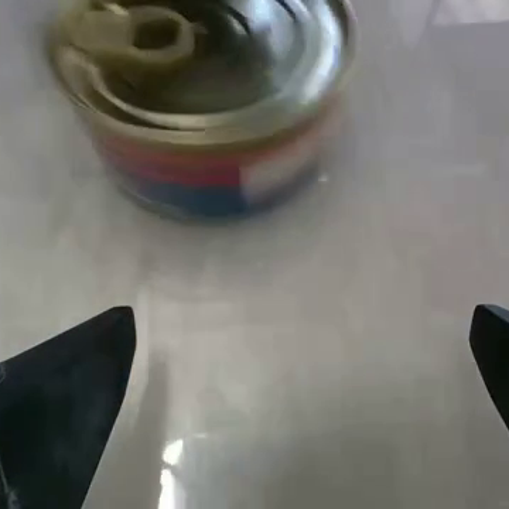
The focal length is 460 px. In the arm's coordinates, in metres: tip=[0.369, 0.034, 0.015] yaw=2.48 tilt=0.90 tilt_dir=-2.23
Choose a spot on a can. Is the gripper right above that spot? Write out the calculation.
Can: pixel (208, 122)
Going straight down, the gripper lands at: (310, 357)
Gap right in the picture ≈ -0.026 m
Gap up in the picture ≈ 0.045 m
Picture right, in the arm's axes = (cos(yaw), sin(yaw)) = (cos(2.48), sin(2.48)) = (-0.789, 0.614)
Picture up, in the arm's axes = (-sin(yaw), cos(yaw)) = (-0.614, -0.789)
Move = gap right * picture right + gap up * picture up = -0.026 * (-0.789, 0.614) + 0.045 * (-0.614, -0.789) = (-0.007, -0.051) m
Target = tip + move = (0.369, 0.034) + (-0.007, -0.051) = (0.362, -0.017) m
Distance to move = sqrt((-0.007)^2 + (-0.051)^2) = 0.051 m
Lined up (within 0.02 m)? 0.051 >= 0.02, so no
